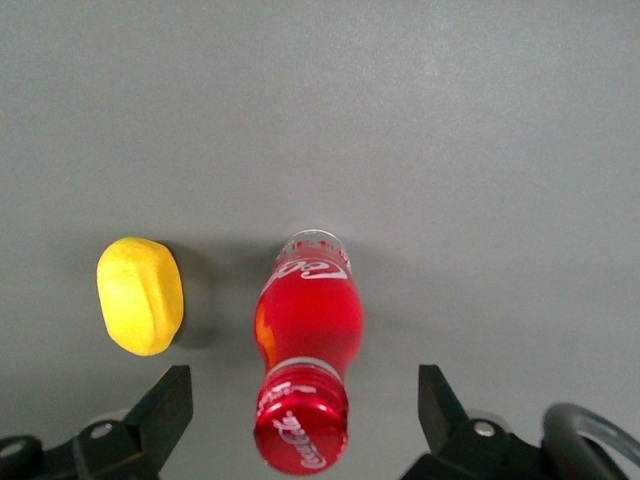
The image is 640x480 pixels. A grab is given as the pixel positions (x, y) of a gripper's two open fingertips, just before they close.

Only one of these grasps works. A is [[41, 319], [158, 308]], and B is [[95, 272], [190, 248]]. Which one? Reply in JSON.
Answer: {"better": "B", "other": "finger_hits_object"}

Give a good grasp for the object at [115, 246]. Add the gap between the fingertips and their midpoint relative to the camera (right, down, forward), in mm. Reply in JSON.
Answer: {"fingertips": [[91, 299], [208, 274]], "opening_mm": 84, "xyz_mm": [-121, 32, 264]}

